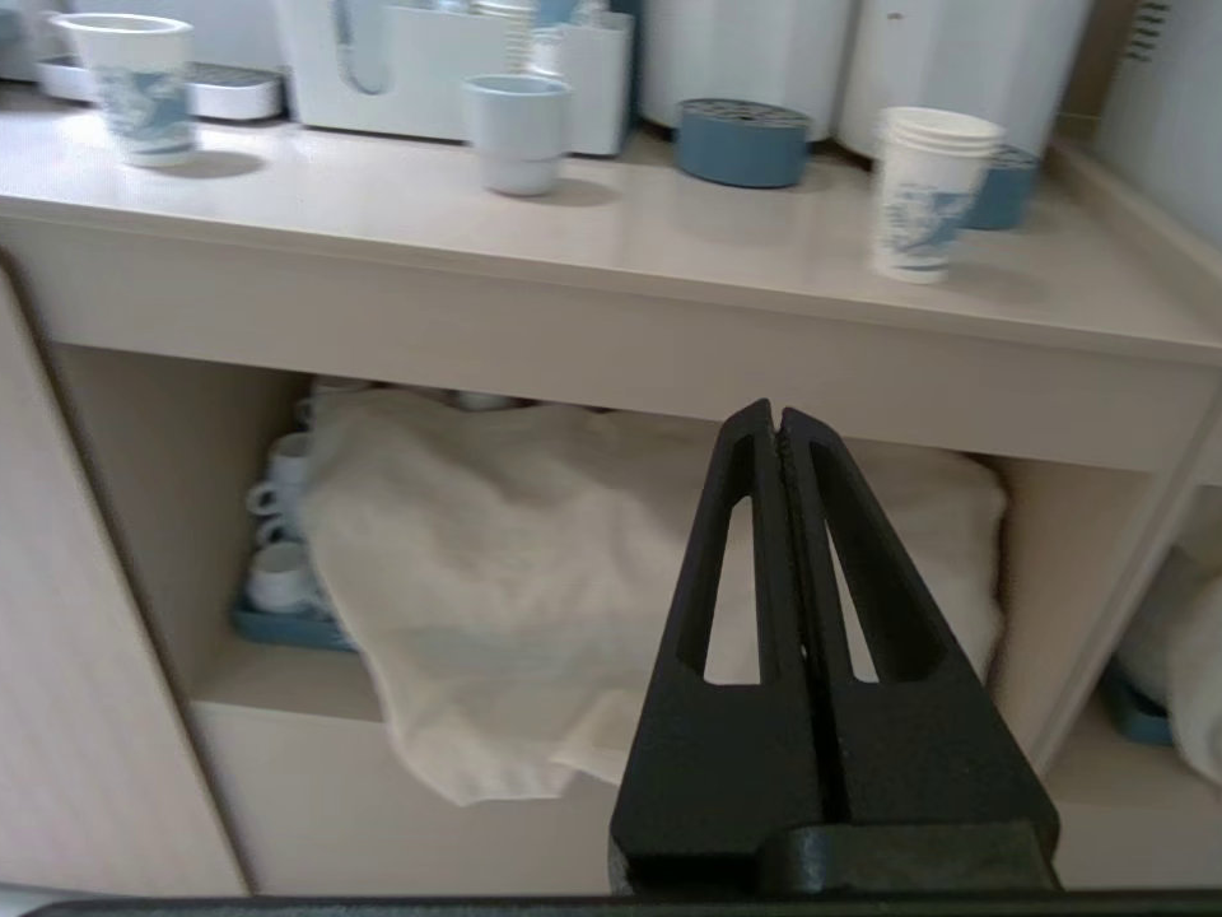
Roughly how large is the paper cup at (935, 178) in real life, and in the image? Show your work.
Real size ≈ 11.4 cm
Edge pixels: (922, 282), (944, 110)
Size in the image = √((944 − 922)² + (282 − 110)²) = 173 px
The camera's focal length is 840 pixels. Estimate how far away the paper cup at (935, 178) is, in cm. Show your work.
Distance = focal length × real size / size in the image = 840 × 11.4 / 173 = 55.4 cm
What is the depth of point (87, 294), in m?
0.56
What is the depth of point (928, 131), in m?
0.50
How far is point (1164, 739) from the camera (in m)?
0.88
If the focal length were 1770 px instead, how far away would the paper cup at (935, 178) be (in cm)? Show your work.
Distance = focal length × real size / size in the image = 1770 × 11.4 / 173 = 116.6 cm
